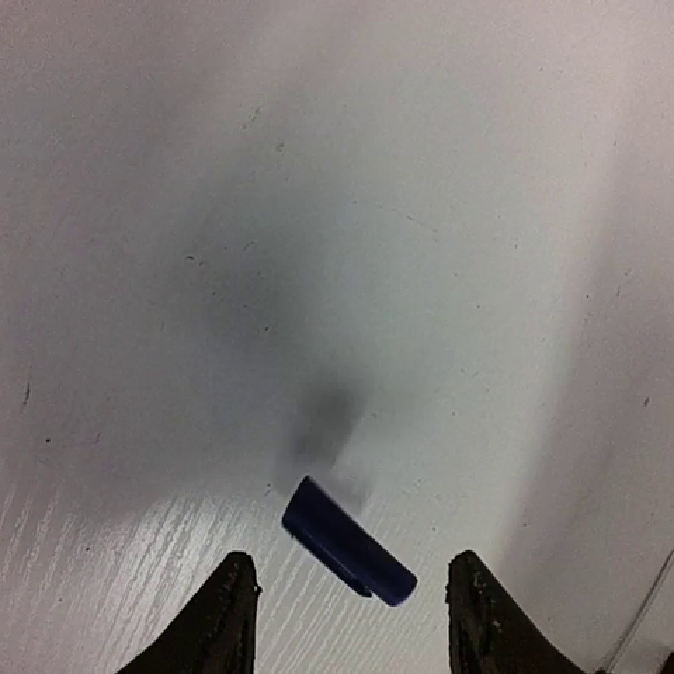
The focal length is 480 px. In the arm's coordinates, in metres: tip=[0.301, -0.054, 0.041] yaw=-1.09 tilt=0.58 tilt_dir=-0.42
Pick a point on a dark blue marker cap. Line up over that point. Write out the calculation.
Dark blue marker cap: pixel (341, 541)
Where the gripper would land: (318, 525)
Gap right in the image ~ 0.004 m
Gap up in the image ~ -0.005 m
Image right, in the arm's axes = (cos(yaw), sin(yaw)) = (cos(-1.09), sin(-1.09)) = (0.462, -0.887)
Image up, in the arm's axes = (-sin(yaw), cos(yaw)) = (0.887, 0.462)
Move = gap right * image right + gap up * image up = 0.004 * (0.462, -0.887) + (-0.005) * (0.887, 0.462) = (-0.003, -0.006) m
Goal = tip + move = (0.301, -0.054) + (-0.003, -0.006) = (0.298, -0.060) m
Length of the move = sqrt((-0.003)**2 + (-0.006)**2) = 0.007 m
Already lined up (within 0.02 m)? 0.007 < 0.02, so yes
